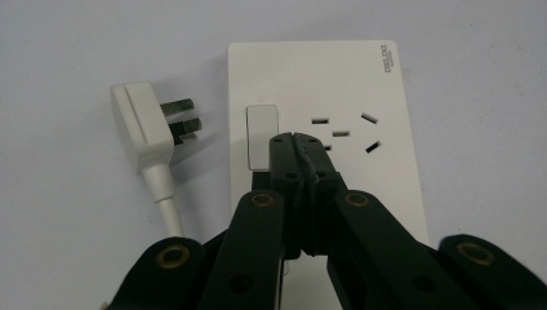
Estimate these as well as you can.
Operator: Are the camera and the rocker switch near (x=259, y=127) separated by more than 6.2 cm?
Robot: yes
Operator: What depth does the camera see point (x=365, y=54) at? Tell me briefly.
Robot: Looking through the camera, point (x=365, y=54) is about 13.8 cm away.
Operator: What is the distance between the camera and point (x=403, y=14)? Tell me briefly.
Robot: Measured from the camera, point (x=403, y=14) is 17.3 cm away.
